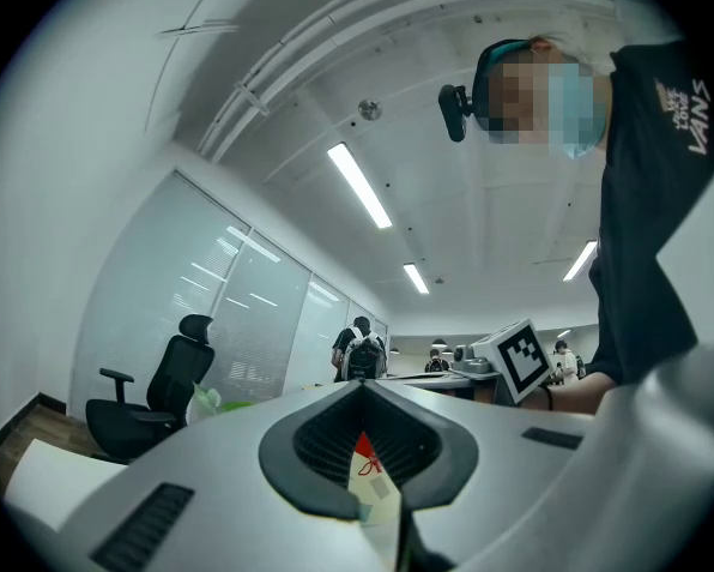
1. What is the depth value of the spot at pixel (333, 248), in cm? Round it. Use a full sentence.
Seen from the camera, the spot at pixel (333, 248) lies at a depth of 330 cm.
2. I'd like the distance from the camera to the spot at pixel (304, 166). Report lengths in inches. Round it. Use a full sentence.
Seen from the camera, the spot at pixel (304, 166) lies at a depth of 94 in.
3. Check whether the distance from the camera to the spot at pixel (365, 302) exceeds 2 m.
yes
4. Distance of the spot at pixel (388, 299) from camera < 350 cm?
no
